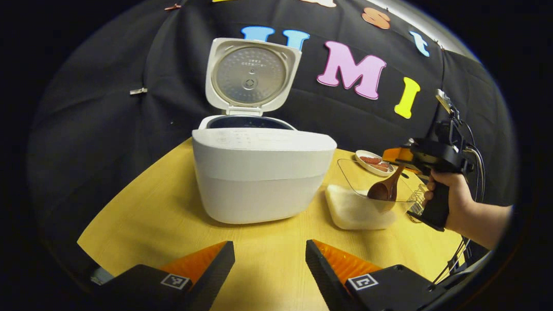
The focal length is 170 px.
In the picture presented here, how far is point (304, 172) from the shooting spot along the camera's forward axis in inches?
9.15

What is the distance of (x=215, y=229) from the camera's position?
0.846 feet

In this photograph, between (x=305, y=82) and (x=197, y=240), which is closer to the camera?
(x=197, y=240)

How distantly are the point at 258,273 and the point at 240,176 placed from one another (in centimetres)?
17.6

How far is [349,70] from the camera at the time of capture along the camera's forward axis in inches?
26.14

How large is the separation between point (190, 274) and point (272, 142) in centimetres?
18.4

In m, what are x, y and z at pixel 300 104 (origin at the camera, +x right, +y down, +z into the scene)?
(0.119, -0.279, 0.755)

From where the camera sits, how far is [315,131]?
80.9cm

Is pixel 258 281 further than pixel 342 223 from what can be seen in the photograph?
No

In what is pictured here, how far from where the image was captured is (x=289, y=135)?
0.23m

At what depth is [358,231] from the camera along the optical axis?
0.30 metres

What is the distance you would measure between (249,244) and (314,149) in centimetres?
20.9

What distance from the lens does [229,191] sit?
216 mm

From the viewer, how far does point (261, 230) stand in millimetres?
278

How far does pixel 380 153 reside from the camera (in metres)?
0.82

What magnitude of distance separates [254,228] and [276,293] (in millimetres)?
146

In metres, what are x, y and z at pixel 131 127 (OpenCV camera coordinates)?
(-0.728, -0.184, 0.579)

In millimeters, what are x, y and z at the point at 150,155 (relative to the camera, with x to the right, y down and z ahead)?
(-722, -18, 743)

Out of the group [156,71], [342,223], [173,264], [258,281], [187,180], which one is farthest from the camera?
[156,71]

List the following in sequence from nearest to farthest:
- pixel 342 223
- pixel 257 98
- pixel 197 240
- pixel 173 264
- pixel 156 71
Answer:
pixel 173 264, pixel 197 240, pixel 342 223, pixel 257 98, pixel 156 71

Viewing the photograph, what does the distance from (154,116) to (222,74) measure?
59.1 centimetres

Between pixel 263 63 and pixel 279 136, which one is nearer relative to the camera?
pixel 279 136

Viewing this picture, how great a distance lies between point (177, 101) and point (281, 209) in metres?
0.80
